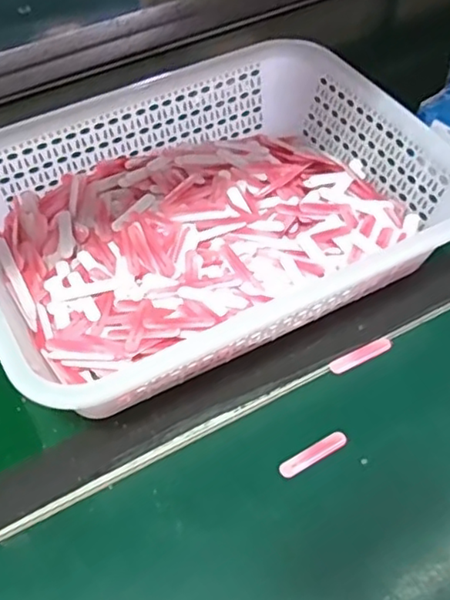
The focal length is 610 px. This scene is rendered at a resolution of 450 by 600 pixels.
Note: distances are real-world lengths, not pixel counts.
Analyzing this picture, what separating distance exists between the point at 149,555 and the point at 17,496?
0.095 meters

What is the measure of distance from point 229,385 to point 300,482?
0.084 metres

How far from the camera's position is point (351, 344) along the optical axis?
456mm

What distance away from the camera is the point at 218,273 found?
1.541 feet

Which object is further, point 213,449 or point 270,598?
point 213,449

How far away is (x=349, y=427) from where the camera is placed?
16.28 inches

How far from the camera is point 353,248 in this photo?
0.490 meters

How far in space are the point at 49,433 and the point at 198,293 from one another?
0.149 metres

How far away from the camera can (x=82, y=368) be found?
1.397 ft

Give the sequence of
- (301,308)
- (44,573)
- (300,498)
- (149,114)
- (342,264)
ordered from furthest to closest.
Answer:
(149,114) > (342,264) > (301,308) > (300,498) > (44,573)

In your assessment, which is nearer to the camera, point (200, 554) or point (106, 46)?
point (200, 554)

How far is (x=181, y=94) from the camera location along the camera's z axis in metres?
0.547

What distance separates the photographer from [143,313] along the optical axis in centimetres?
44.9

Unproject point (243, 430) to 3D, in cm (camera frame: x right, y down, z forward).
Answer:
(1.3, 8.8, 40.8)

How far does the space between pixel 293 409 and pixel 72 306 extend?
0.592 feet

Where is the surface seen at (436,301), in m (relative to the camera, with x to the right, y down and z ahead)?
(0.164, 0.002, 0.488)

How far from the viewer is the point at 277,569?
35.6cm

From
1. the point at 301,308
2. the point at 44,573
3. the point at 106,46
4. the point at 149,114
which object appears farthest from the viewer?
the point at 106,46

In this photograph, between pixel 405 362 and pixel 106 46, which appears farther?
pixel 106 46

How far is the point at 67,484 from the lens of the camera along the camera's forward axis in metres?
0.378

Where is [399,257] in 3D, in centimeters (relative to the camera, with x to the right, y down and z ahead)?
(12.5, -2.9, 45.4)

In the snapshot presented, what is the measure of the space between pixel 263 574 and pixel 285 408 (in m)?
0.113

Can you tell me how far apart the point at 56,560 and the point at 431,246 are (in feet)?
1.090
